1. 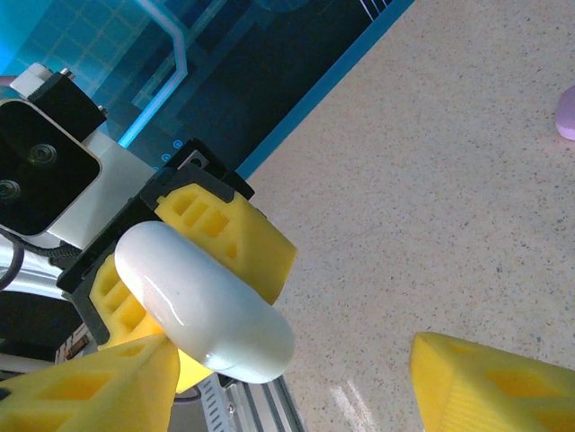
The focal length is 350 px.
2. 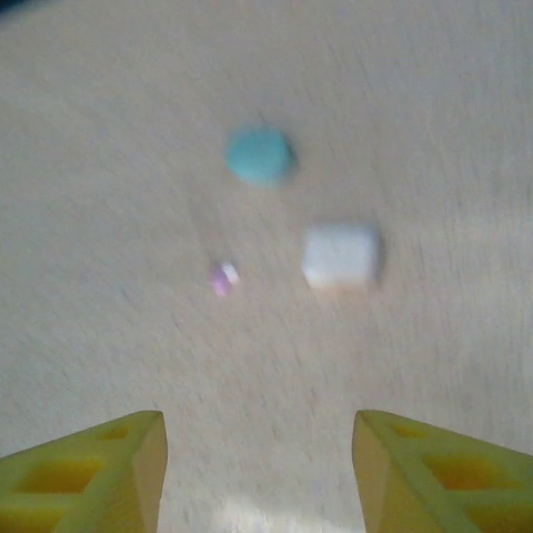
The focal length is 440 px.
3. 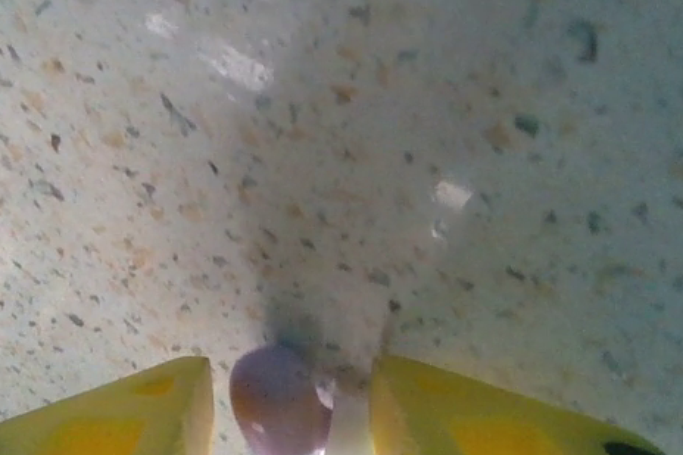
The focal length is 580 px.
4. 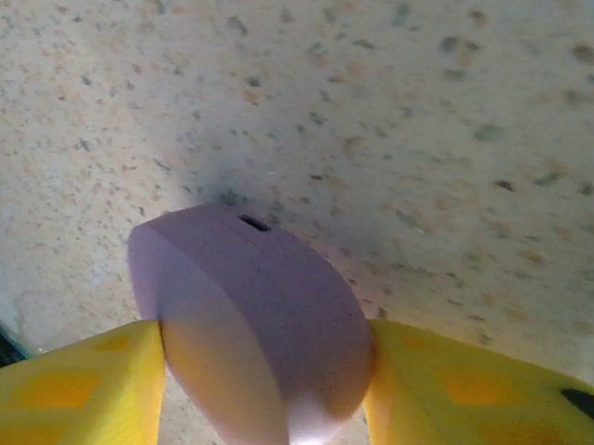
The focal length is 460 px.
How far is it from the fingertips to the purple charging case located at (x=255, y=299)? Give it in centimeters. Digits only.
2.5

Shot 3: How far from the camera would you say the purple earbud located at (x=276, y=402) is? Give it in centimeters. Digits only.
9.2

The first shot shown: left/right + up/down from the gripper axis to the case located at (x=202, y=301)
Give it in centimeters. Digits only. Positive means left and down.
+2.2, -1.8

